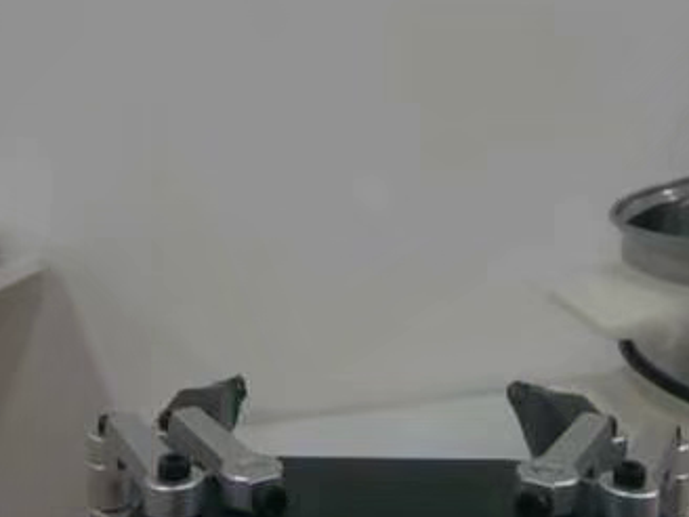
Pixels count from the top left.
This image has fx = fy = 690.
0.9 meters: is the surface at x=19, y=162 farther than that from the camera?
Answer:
No
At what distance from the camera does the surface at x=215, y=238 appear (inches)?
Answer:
It's about 26 inches away.
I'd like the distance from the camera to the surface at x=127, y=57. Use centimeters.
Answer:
Estimated at 64 centimeters.
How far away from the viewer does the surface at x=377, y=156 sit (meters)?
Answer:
Looks like 0.64 meters.
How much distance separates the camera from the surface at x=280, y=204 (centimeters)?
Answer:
66 centimeters from the camera.
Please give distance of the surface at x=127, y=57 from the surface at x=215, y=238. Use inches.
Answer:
That's roughly 7 inches.
